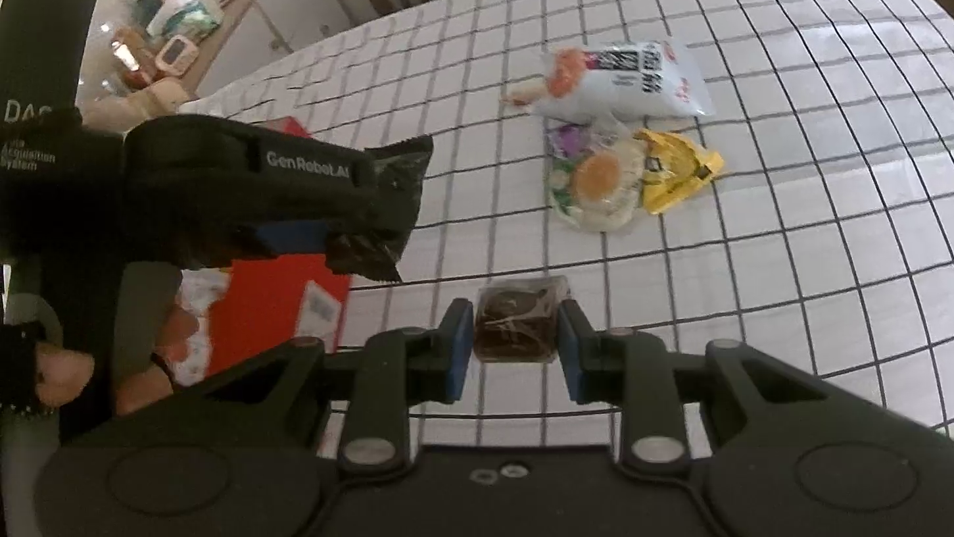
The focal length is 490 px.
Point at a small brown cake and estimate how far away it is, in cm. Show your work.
Location: (519, 324)
Edges: (521, 362), (522, 279)
Apparent span = √((522 - 521)² + (362 - 279)²) = 83 px
Actual span ≈ 2.3 cm
Distance from the camera = focal length × actual span / apparent span = 490 × 2.3 / 83 = 13.6 cm
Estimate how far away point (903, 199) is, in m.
0.238
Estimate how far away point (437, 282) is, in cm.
31.8
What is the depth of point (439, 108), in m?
0.423
